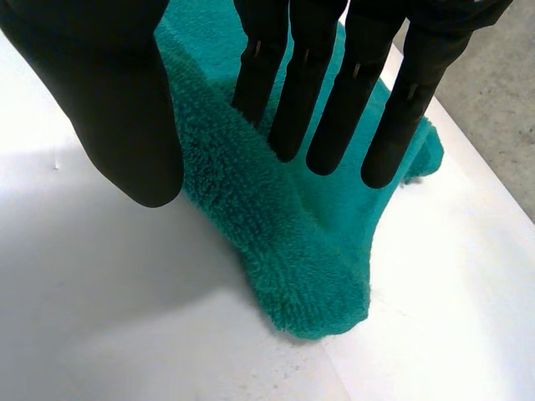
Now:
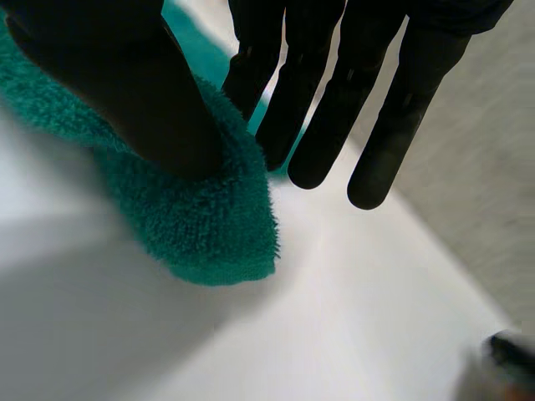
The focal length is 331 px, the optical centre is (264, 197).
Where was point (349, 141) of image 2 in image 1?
[460, 131]
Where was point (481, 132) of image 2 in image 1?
out of view
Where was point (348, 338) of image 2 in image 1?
[470, 350]
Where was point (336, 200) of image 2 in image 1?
[454, 202]
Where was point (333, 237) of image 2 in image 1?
[454, 244]
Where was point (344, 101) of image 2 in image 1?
moved
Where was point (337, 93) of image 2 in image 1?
moved
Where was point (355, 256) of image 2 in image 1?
[474, 264]
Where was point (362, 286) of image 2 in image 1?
[481, 297]
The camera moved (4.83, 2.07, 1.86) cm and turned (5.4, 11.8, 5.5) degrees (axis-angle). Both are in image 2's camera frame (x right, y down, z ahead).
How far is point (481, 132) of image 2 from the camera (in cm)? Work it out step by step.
Same point in image 1: out of view, so can't triangulate
Depth by eye ~ 51.2 cm
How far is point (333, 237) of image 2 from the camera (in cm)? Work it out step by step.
Same point in image 1: (454, 244)
Lens distortion: small
Corrected for the turn = (454, 244) rotated by (-5.4, -11.8, -5.5) degrees = (379, 257)
Parallax in x = 379 - 333 = 46 px
Pixels from centre = 379 - 264 = 115 px
Depth = (focal length * move right - pixels from centre * move ahead) / parallax = (331 * 4.83 - 115 * 1.86) / 46 = (1598.73 - 213.9) / 46 = 1384.83 / 46 = 30.1 cm
